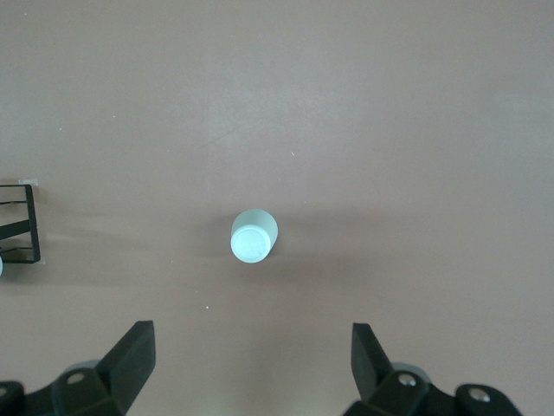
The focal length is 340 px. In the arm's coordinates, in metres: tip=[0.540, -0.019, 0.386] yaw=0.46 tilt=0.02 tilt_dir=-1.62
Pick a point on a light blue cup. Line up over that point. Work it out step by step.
Light blue cup: at (254, 230)
Going straight down, the gripper lands at: (273, 213)
Error right in the image: about -0.024 m
Error up in the image: about -0.010 m
Image right, in the arm's axes = (cos(yaw), sin(yaw)) = (cos(0.46), sin(0.46)) = (0.896, 0.444)
Image up, in the arm's axes = (-sin(yaw), cos(yaw)) = (-0.444, 0.896)
Move = error right * image right + error up * image up = -0.024 * (0.896, 0.444) + (-0.010) * (-0.444, 0.896) = (-0.017, -0.020) m
Target = tip + move = (0.540, -0.019) + (-0.017, -0.020) = (0.523, -0.039) m
Length of the move = sqrt((-0.017)^2 + (-0.020)^2) = 0.026 m
Lined up before the move (within 0.02 m)? 0.026 >= 0.02, so no
